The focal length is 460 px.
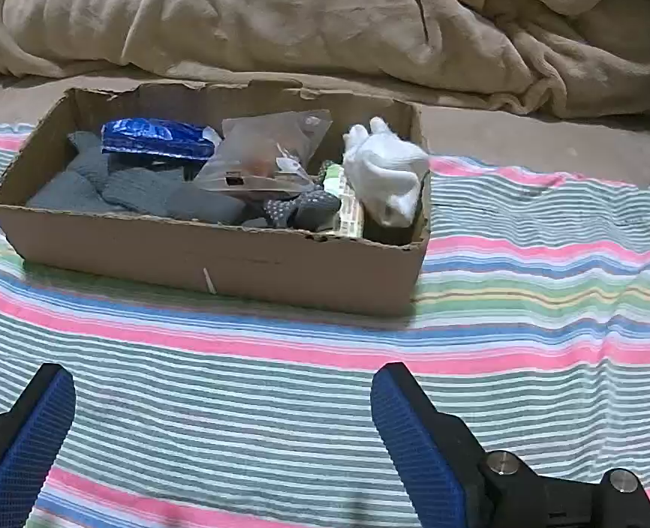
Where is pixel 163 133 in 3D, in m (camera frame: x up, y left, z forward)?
(0.080, 0.096, 0.259)

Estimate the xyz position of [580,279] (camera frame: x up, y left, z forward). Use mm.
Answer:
(-12, -169, 269)

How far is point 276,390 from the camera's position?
226mm

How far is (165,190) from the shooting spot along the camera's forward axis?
0.829 feet

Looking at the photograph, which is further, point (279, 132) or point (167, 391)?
point (279, 132)

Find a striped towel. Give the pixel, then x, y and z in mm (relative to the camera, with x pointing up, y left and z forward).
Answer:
(268,427), at (-79, 25, 214)

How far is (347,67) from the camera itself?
44.9cm

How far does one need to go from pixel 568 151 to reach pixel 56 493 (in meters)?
0.504

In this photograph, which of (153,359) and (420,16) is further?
(420,16)

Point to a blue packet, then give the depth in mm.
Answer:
(154, 138), 255 mm

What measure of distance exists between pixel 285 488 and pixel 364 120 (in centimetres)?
22.2

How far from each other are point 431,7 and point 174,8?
0.262 m

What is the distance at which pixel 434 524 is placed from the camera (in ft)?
0.265

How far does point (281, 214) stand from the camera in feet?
0.766

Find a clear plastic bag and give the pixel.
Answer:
(268, 157)

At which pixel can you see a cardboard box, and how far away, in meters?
[221,268], 0.238 meters

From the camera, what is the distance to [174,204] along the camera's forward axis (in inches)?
9.71

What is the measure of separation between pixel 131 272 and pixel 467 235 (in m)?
0.212

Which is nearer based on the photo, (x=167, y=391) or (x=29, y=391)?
(x=29, y=391)

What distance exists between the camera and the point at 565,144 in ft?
1.381

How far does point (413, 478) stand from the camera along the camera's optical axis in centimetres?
9.5
